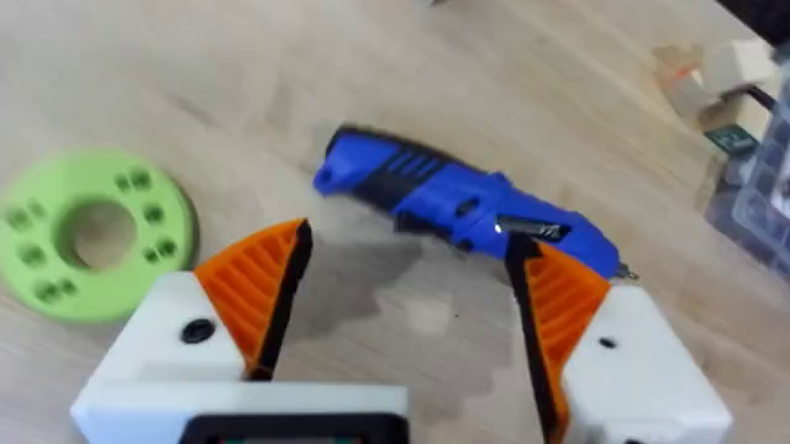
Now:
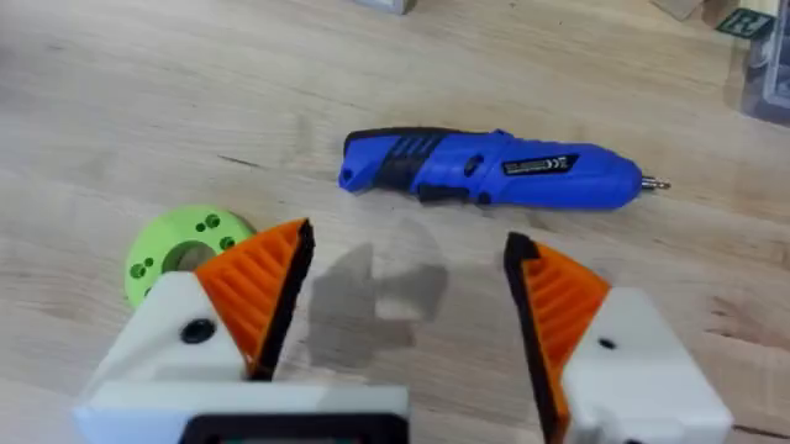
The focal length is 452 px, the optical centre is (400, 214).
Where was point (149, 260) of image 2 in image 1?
[39, 209]
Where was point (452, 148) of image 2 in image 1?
[450, 181]
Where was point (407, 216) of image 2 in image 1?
[376, 235]
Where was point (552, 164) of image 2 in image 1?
[544, 230]
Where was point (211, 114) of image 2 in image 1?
[172, 42]
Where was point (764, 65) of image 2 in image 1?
[739, 185]
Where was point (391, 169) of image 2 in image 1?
[378, 184]
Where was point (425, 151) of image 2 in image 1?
[422, 175]
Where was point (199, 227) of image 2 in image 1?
[120, 181]
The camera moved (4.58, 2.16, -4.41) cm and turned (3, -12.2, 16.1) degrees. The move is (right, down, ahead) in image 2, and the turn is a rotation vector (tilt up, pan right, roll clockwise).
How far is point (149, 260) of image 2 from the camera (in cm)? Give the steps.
Match in image 1: (39, 209)
Lens distortion: small
With the camera's turn undone = (39, 209) rotated by (-3, 12.2, -16.1) degrees = (187, 307)
Disparity in y = 307 - 260 = 47 px
Pixels from centre = 307 - 214 = 93 px
Depth = (focal length · move down - pixels from centre · move ahead) / disparity = (452 · 2.16 - 93 · (-4.41)) / 47 = (976.32 - (-410.13)) / 47 = 1386.45 / 47 = 29.5 cm
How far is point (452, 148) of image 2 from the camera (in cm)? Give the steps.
Match in image 1: (450, 181)
Lens distortion: small
With the camera's turn undone = (450, 181) rotated by (-3, 12.2, -16.1) degrees = (541, 177)
Disparity in x = 541 - 452 = 89 px
Pixels from centre = 541 - 400 = 141 px
Depth = (focal length · move right - pixels from centre · move ahead) / disparity = (452 · 4.58 - 141 · (-4.41)) / 89 = (2070.16 - (-621.81)) / 89 = 2691.97 / 89 = 30.2 cm
